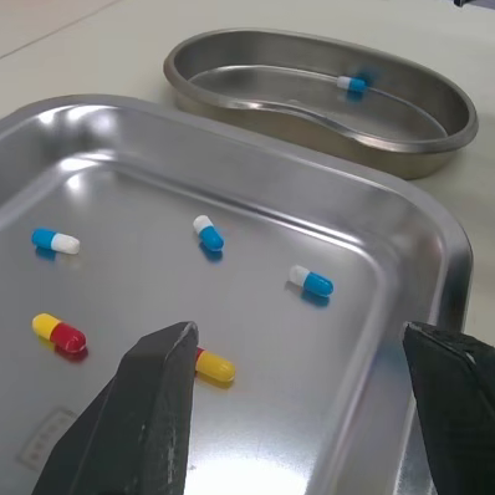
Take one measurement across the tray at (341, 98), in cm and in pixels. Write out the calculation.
Real size ≈ 18.0 cm
Endpoints: (175, 47), (471, 139)
Size in the image = sqrt((471 - 175)^2 + (139 - 47)^2) = 310 px
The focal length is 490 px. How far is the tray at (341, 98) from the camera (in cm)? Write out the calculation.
Distance from the camera = focal length * real size / size in the image = 490 * 18.0 / 310 = 28.5 cm
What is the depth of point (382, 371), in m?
0.164
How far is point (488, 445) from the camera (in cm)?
6.8
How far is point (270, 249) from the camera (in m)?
0.208
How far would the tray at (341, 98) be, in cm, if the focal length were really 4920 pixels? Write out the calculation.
Distance from the camera = focal length * real size / size in the image = 4920 * 18.0 / 310 = 285.7 cm
